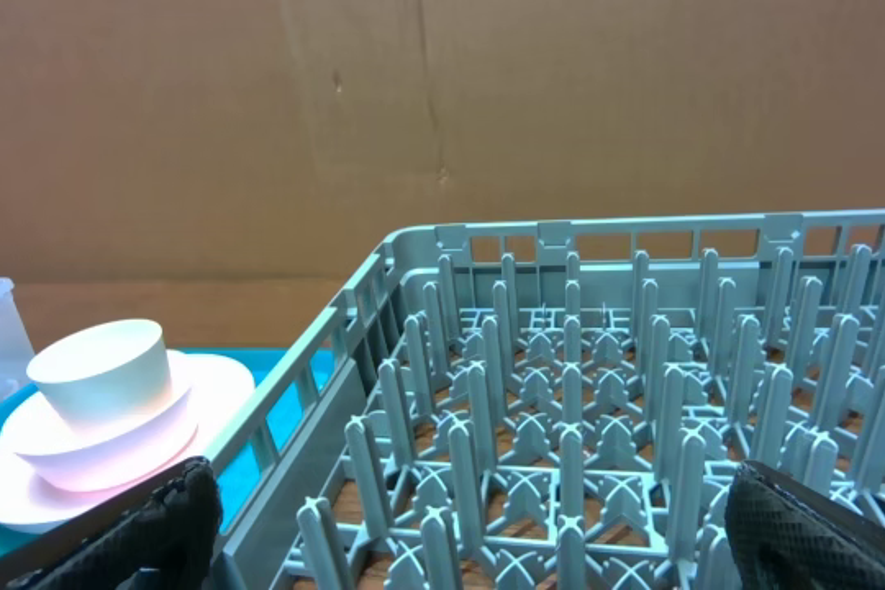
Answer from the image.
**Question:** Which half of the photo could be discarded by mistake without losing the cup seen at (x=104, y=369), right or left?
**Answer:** right

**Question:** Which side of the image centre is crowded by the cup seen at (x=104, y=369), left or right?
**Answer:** left

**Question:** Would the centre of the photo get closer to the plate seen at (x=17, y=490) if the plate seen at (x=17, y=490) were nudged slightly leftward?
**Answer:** no

